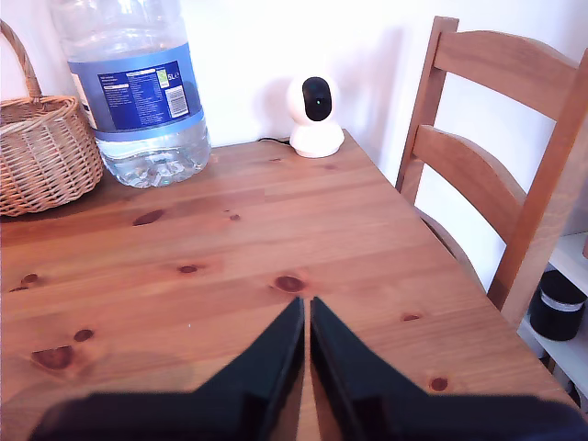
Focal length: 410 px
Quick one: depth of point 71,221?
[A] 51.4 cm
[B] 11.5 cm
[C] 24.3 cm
A
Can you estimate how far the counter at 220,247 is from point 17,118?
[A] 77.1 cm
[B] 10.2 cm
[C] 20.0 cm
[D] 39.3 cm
D
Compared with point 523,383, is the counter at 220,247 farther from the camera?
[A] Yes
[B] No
A
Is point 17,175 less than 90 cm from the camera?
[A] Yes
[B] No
A
